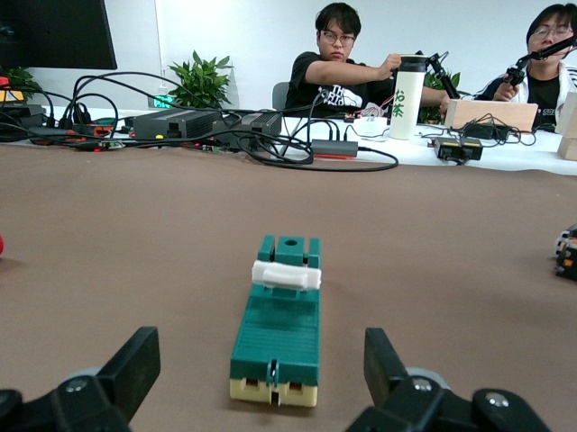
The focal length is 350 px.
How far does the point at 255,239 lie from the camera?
35.0cm

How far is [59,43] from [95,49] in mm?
81

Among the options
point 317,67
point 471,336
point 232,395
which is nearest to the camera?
point 232,395

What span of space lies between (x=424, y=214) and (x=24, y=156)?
673mm

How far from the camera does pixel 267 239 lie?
245mm

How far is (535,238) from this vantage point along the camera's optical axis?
37.5cm

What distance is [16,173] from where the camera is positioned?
0.524m

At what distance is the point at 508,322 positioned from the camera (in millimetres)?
244

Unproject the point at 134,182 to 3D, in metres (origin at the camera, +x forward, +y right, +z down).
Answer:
(0.503, -0.226, -0.055)

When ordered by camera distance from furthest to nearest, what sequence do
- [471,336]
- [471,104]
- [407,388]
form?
[471,104] → [471,336] → [407,388]

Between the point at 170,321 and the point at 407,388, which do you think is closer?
the point at 407,388

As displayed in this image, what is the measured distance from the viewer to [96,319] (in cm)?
23.2

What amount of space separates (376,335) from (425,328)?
0.113 meters

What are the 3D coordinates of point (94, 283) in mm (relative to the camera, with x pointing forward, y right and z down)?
(269, -153, 50)

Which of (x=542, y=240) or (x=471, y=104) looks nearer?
(x=542, y=240)

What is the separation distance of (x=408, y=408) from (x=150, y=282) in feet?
0.752

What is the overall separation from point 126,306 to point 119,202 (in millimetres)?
224

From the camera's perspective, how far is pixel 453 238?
0.368 metres

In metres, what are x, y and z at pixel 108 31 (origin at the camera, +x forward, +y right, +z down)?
(0.771, -0.406, -0.422)

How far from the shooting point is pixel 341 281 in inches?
11.25

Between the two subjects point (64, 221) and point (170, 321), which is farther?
point (64, 221)

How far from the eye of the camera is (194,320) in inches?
9.25

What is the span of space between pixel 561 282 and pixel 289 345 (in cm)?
25.9
